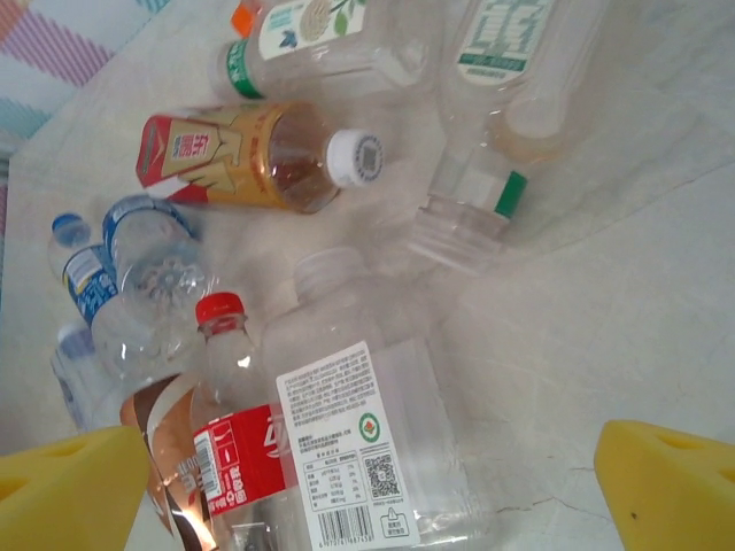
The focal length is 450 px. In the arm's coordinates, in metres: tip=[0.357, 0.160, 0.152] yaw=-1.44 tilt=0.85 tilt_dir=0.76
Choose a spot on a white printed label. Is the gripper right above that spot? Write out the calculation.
White printed label: pixel (358, 507)
Going straight down, the gripper lands at: (541, 400)
Error right in the image ≈ -0.067 m
Error up in the image ≈ -0.045 m
Image right, in the arm's axes = (cos(yaw), sin(yaw)) = (cos(-1.44), sin(-1.44)) = (0.130, -0.991)
Image up, in the arm's axes = (-sin(yaw), cos(yaw)) = (0.991, 0.130)
Move = error right · image right + error up · image up = -0.067 · (0.130, -0.991) + (-0.045) · (0.991, 0.130) = (-0.053, 0.061) m
Target = tip + move = (0.357, 0.160) + (-0.053, 0.061) = (0.304, 0.221) m
Length of the move = √((-0.053)² + 0.061²) = 0.081 m
Lined up (within 0.02 m)? 0.081 ≥ 0.02, so no
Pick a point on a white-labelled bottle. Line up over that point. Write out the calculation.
White-labelled bottle: pixel (517, 62)
Going straight down, the gripper lands at: (541, 400)
Error right in the image ≈ 0.018 m, after correcting for the viewing angle (in raw pixels, the point is left of the landing spot)
Error up in the image ≈ 0.129 m
Image right, in the arm's axes = (cos(yaw), sin(yaw)) = (cos(-1.44), sin(-1.44)) = (0.130, -0.991)
Image up, in the arm's axes = (-sin(yaw), cos(yaw)) = (0.991, 0.130)
Move = error right · image right + error up · image up = 0.018 · (0.130, -0.991) + 0.129 · (0.991, 0.130) = (0.130, -0.001) m
Target = tip + move = (0.357, 0.160) + (0.130, -0.001) = (0.487, 0.159) m
Length of the move = √(0.130² + (-0.001)²) = 0.130 m
Lined up before the move (within 0.02 m)? 0.130 ≥ 0.02, so no
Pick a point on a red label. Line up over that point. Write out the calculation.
Red label: pixel (241, 447)
Going straight down, the gripper lands at: (541, 400)
Error right in the image ≈ -0.139 m
Error up in the image ≈ -0.024 m
Image right, in the arm's axes = (cos(yaw), sin(yaw)) = (cos(-1.44), sin(-1.44)) = (0.130, -0.991)
Image up, in the arm's axes = (-sin(yaw), cos(yaw)) = (0.991, 0.130)
Move = error right · image right + error up · image up = -0.139 · (0.130, -0.991) + (-0.024) · (0.991, 0.130) = (-0.042, 0.135) m
Target = tip + move = (0.357, 0.160) + (-0.042, 0.135) = (0.315, 0.295) m
Length of the move = √((-0.042)² + 0.135²) = 0.141 m
Lined up before the move (within 0.02 m)? 0.141 ≥ 0.02, so no
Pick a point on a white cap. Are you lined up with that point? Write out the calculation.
White cap: pixel (353, 149)
Going straight down, the gripper lands at: (541, 400)
Error right in the image ≈ -0.068 m
Error up in the image ≈ 0.124 m
Image right, in the arm's axes = (cos(yaw), sin(yaw)) = (cos(-1.44), sin(-1.44)) = (0.130, -0.991)
Image up, in the arm's axes = (-sin(yaw), cos(yaw)) = (0.991, 0.130)
Move = error right · image right + error up · image up = -0.068 · (0.130, -0.991) + 0.124 · (0.991, 0.130) = (0.114, 0.084) m
Target = tip + move = (0.357, 0.160) + (0.114, 0.084) = (0.471, 0.244) m
Length of the move = √(0.114² + 0.084²) = 0.142 m
Lined up (within 0.02 m)? 0.142 ≥ 0.02, so no
